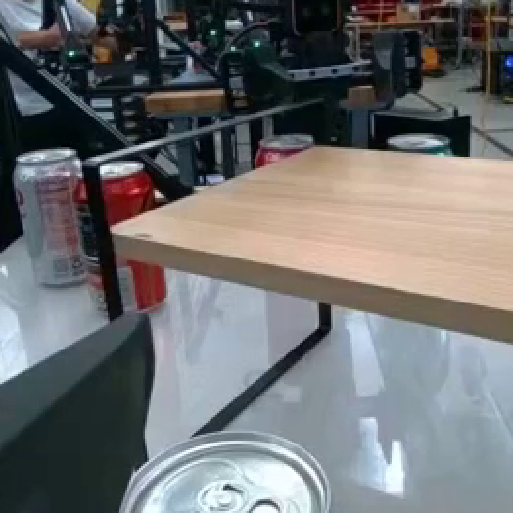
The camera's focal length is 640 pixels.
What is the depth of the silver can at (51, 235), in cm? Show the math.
True size ≈ 12.6 cm
Edge pixels: (46, 149), (54, 284)
Size in the image = √((54 − 46)² + (284 − 149)²) = 135 px
Depth = focal length × true size ÷ size in the image = 640 × 12.6 ÷ 135 = 59.7 cm
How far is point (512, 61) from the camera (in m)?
4.644
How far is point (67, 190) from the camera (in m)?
0.565
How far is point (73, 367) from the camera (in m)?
0.082
